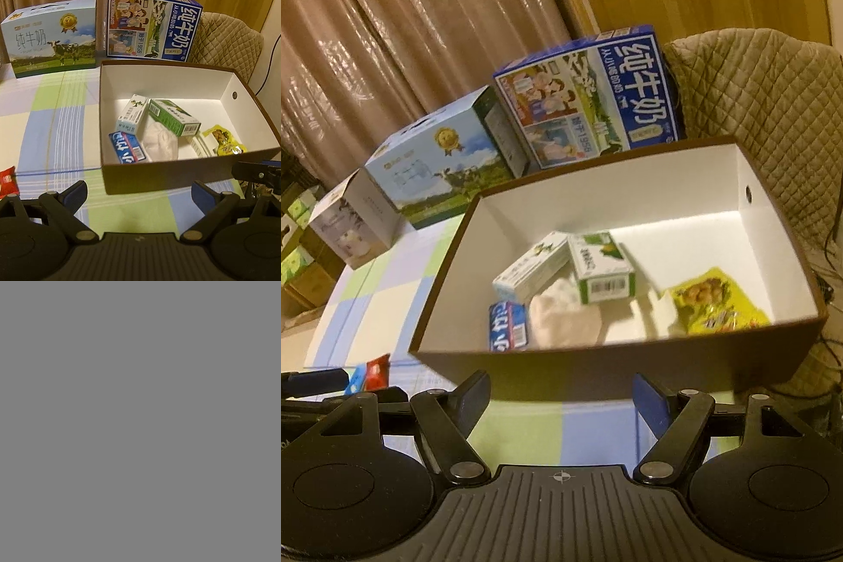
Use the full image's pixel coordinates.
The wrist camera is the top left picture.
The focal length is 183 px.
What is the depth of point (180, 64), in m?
0.387
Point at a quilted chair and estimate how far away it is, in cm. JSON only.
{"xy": [225, 44], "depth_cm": 60.6}
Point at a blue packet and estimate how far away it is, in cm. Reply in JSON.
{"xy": [127, 149], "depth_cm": 33.5}
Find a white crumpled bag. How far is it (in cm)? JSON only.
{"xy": [160, 143], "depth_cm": 31.3}
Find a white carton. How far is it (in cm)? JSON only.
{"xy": [132, 113], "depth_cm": 35.9}
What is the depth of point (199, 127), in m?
0.359
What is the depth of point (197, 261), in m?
0.047
